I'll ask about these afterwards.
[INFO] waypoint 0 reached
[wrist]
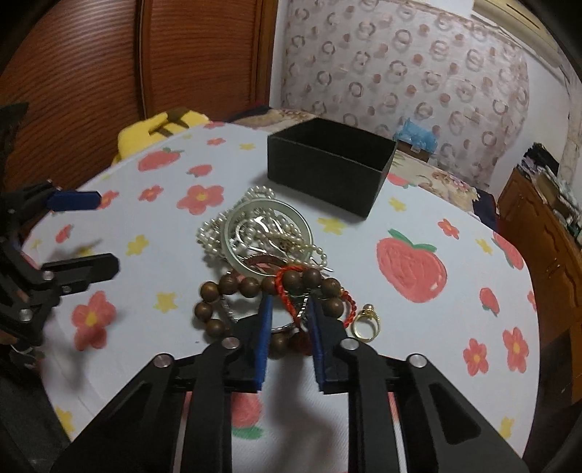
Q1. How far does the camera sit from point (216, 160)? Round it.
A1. 29 centimeters

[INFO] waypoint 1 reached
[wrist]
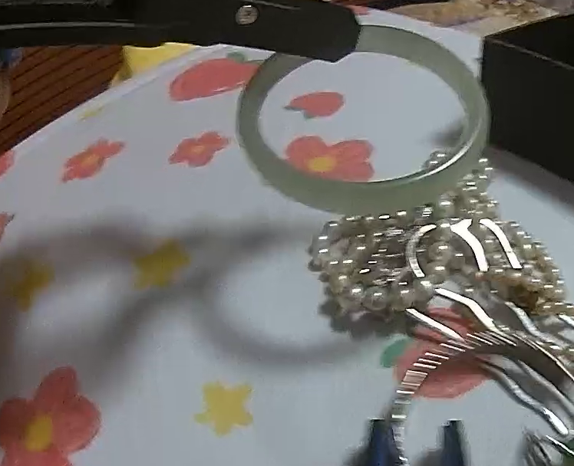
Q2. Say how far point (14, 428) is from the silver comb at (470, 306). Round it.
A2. 17 centimeters

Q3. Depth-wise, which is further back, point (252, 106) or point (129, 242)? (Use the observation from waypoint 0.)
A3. point (252, 106)

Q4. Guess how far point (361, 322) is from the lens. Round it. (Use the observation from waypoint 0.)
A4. 15 centimeters

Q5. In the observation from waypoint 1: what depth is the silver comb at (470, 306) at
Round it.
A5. 14 centimeters

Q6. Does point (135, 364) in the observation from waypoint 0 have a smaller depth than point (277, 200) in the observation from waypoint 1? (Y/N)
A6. Y

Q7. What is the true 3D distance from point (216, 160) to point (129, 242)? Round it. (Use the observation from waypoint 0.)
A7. 17 centimeters

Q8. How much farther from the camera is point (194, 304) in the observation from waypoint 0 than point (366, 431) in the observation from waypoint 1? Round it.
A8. 2 centimeters

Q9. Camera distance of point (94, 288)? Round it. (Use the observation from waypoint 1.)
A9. 19 centimeters

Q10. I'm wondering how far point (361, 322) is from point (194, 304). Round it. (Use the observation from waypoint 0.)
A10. 12 centimeters

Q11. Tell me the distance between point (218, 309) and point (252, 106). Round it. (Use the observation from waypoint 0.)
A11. 139 centimeters

